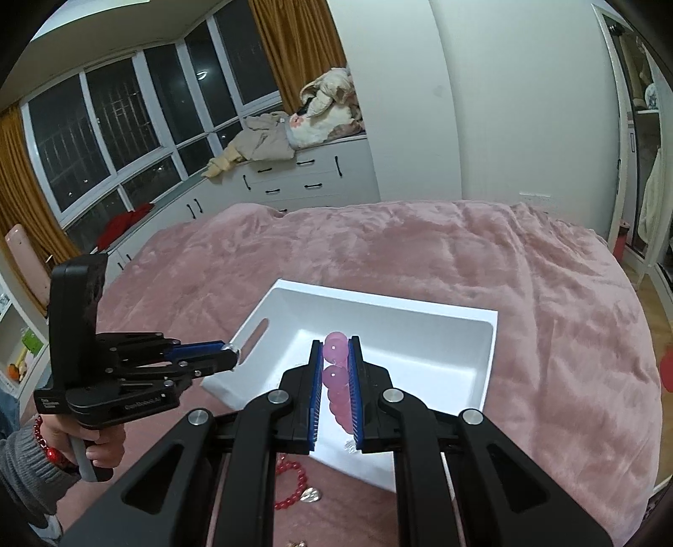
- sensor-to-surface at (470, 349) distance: 10.0 in
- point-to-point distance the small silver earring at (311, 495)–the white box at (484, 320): 10.4 in
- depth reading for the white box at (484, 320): 8.6 in
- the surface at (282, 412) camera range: 2.9 in
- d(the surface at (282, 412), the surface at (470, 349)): 9.8 in
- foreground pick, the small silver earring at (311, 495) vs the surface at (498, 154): the small silver earring at (311, 495)
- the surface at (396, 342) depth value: 12.2 in
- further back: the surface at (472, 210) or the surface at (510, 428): the surface at (472, 210)
